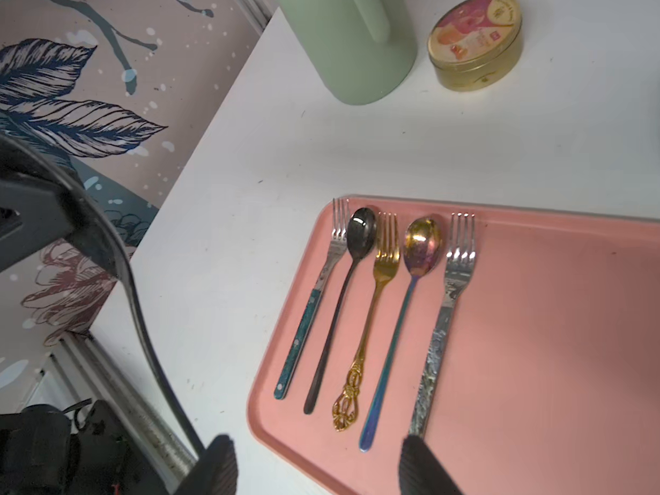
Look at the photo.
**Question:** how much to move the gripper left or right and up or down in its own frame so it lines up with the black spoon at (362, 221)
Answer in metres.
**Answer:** Right by 0.050 metres and down by 0.067 metres

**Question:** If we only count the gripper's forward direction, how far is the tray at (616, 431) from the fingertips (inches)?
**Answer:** Around 4.2 inches

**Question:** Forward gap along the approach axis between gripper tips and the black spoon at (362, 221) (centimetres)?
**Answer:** Around 31.3 centimetres

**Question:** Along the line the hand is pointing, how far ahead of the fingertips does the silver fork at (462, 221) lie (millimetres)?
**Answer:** Around 269 millimetres

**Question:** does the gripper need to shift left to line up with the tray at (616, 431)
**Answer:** No

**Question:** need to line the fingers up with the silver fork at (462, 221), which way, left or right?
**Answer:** Right

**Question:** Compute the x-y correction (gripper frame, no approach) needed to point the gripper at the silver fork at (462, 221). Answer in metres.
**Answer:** Right by 0.142 metres and down by 0.049 metres

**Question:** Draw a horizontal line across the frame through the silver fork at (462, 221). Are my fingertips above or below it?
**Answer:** Below

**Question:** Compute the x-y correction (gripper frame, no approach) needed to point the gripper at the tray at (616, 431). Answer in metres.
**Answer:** Right by 0.202 metres and down by 0.124 metres

